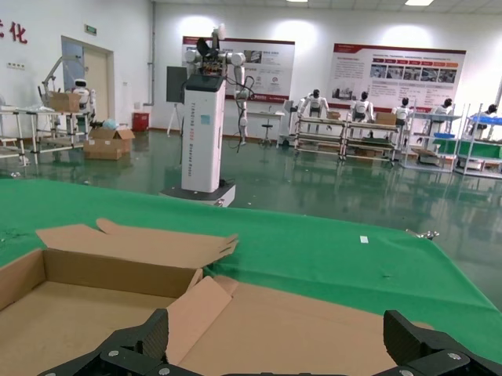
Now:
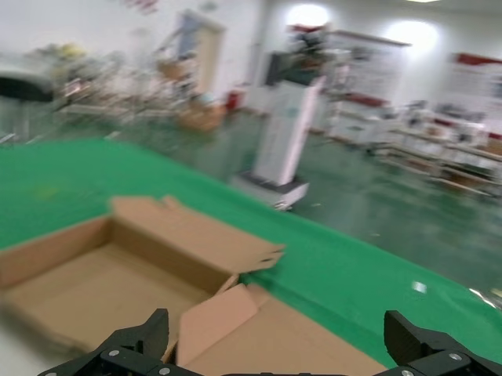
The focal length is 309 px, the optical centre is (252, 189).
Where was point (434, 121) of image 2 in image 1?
[329, 106]
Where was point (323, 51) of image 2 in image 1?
[218, 56]
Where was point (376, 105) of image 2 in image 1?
[277, 102]
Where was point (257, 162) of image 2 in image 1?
[182, 175]
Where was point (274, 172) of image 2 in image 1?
[202, 181]
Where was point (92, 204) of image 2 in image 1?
[11, 249]
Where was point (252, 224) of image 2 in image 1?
[198, 225]
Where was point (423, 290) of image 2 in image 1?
[366, 241]
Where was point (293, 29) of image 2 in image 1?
[183, 43]
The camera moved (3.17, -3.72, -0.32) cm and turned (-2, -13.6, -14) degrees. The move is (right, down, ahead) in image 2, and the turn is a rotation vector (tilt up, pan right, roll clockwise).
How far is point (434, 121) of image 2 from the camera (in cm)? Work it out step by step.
In image 1: (329, 106)
Lens distortion: small
Without the rotation = (329, 106) rotated by (2, 13.6, 14) degrees = (436, 118)
Shift in y = 118 - 121 = -3 px, too small to triangulate
Depth ≈ 521.8 cm
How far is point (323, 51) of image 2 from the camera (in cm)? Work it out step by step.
In image 1: (218, 56)
Lens distortion: small
Without the rotation = (218, 56) rotated by (2, 13.6, 14) degrees = (327, 46)
Shift in y = 46 - 51 = -5 px, too small to triangulate
Depth ≈ 250.0 cm
